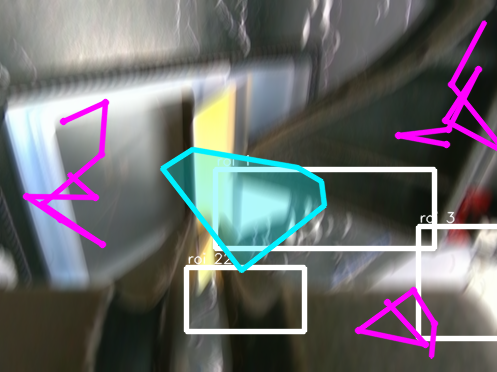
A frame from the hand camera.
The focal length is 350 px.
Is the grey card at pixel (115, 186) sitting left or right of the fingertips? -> Hmm, left.
